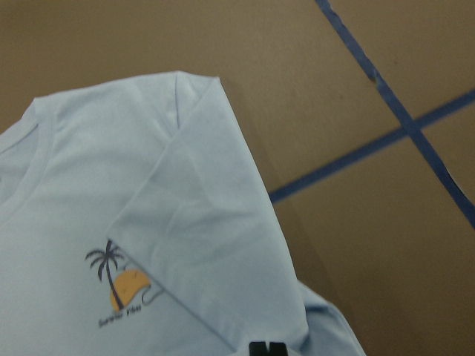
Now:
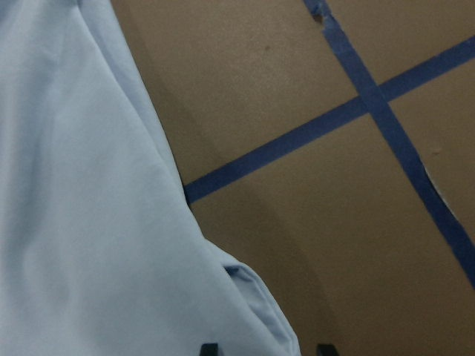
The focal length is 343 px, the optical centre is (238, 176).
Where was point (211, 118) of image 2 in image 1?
[305, 140]
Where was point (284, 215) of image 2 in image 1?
[355, 199]
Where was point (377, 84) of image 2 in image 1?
[413, 118]
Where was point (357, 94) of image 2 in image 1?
[400, 125]
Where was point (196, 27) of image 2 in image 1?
[293, 85]
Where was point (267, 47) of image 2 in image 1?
[340, 97]
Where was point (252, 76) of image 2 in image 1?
[331, 114]
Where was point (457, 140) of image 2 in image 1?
[467, 152]
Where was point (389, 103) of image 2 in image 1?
[421, 130]
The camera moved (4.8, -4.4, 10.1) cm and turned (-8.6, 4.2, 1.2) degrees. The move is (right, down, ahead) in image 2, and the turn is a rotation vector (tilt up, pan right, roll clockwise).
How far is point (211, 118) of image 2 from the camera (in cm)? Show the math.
Match in image 1: (305, 140)
Lens distortion: small
Corrected for the turn = (305, 140) rotated by (8.6, -4.2, -1.2) degrees = (279, 86)
Shift in x = 279 − 211 = 68 px
Pixels from centre = 279 − 238 = 41 px
Depth = (focal length × move right − pixels from centre × move ahead) ÷ shift = (343 × 4.8 − 41 × 10.1) ÷ 68 = (1646.4 − 414.1) ÷ 68 = 1232.3 ÷ 68 = 18.1 cm
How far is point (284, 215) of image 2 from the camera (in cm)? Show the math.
Match in image 1: (355, 199)
Lens distortion: small
Corrected for the turn = (355, 199) rotated by (8.6, -4.2, -1.2) degrees = (328, 145)
Shift in y = 145 − 215 = -70 px
Pixels from centre = 145 − 176 = -31 px
Depth = (focal length × move down − pixels from centre × move ahead) ÷ shift = (343 × (-4.4) − (-31) × 10.1) ÷ (-70) = (-1509.2 − (-313.1)) ÷ (-70) = -1196.1 ÷ (-70) = 17.1 cm
